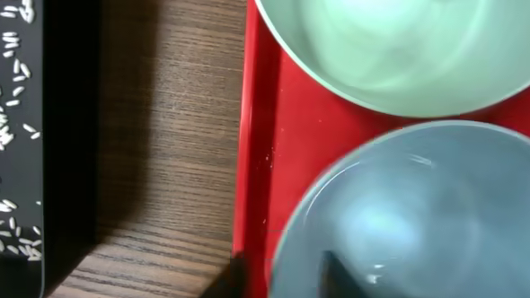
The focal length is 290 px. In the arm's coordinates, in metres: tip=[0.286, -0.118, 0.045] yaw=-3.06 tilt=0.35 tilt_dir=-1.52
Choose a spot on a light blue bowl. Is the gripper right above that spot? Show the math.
Light blue bowl: at (440, 210)
Spot straight below the gripper: (284, 243)
Gap right in the picture ~ 0.068 m
Gap up in the picture ~ 0.010 m
Picture right, in the arm's axes = (cos(yaw), sin(yaw)) = (cos(-3.06), sin(-3.06)) = (-0.997, -0.082)
Picture up, in the arm's axes = (-sin(yaw), cos(yaw)) = (0.082, -0.997)
Move = gap right * picture right + gap up * picture up = 0.068 * (-0.997, -0.082) + 0.010 * (0.082, -0.997) = (-0.067, -0.016) m
Target = tip + move = (0.286, -0.118) + (-0.067, -0.016) = (0.219, -0.134) m
Distance to move = sqrt((-0.067)**2 + (-0.016)**2) = 0.069 m
Lined up (within 0.02 m)? 0.069 >= 0.02, so no
